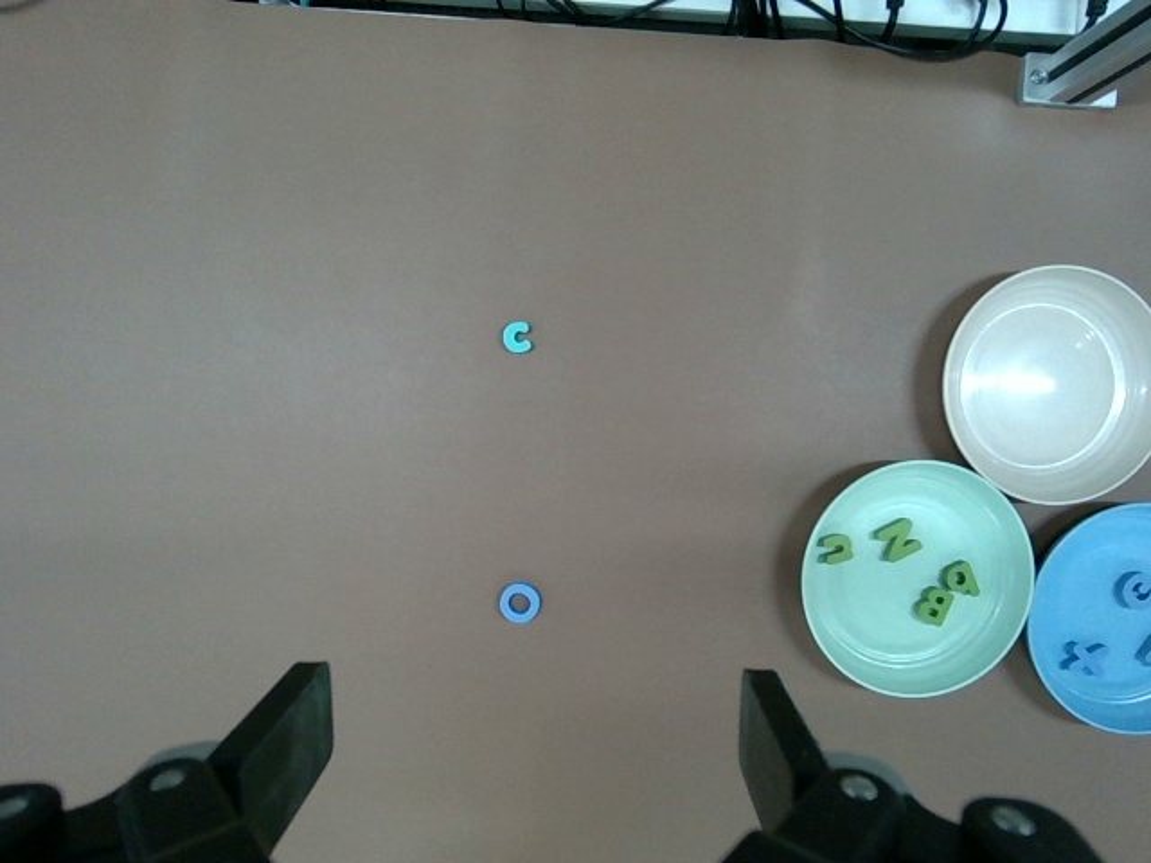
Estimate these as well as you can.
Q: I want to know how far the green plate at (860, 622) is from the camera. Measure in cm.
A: approx. 58.7cm
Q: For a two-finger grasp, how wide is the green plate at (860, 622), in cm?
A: approx. 19.6cm
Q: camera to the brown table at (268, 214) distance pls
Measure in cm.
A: approx. 55.9cm
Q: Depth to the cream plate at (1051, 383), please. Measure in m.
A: approx. 0.590m
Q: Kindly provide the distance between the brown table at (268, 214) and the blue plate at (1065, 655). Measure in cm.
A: approx. 76.6cm
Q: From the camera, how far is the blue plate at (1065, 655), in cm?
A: approx. 59.7cm
